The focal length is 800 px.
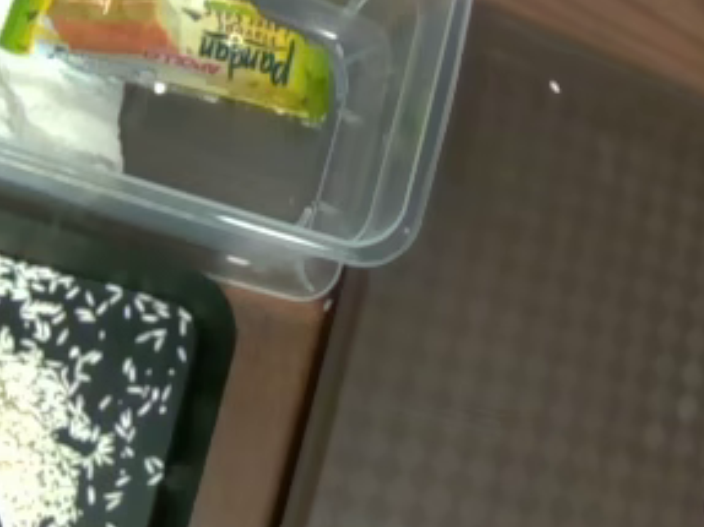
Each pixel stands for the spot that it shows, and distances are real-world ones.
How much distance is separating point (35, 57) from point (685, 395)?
0.343 metres

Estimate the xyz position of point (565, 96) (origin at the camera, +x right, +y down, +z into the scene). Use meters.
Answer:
(0.112, -0.088, 0.414)

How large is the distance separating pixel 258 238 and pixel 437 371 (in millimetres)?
141

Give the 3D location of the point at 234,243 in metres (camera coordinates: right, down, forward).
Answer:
(-0.049, -0.009, 0.331)

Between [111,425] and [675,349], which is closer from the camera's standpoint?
[111,425]

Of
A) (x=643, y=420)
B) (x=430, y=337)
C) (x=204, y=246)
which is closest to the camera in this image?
(x=204, y=246)

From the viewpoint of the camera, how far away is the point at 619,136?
0.420 metres

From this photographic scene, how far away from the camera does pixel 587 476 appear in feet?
1.263

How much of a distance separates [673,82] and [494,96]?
110mm

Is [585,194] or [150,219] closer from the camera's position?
[150,219]

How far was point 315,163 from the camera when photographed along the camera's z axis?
14.38 inches

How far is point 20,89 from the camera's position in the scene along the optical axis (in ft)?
1.019

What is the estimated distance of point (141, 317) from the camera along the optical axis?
336 millimetres

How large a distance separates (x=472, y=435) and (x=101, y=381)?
0.166 metres

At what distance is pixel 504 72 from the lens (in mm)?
405

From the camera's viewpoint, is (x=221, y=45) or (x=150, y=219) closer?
(x=150, y=219)

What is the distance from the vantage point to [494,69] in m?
0.403

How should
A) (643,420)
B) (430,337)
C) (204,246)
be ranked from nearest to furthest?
(204,246) < (430,337) < (643,420)

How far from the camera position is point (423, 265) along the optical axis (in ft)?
1.234

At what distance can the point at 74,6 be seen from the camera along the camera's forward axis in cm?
31.1

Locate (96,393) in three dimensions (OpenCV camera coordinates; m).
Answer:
(-0.104, 0.052, 0.326)

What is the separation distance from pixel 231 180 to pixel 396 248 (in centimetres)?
11.4

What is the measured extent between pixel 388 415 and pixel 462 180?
11.8 cm
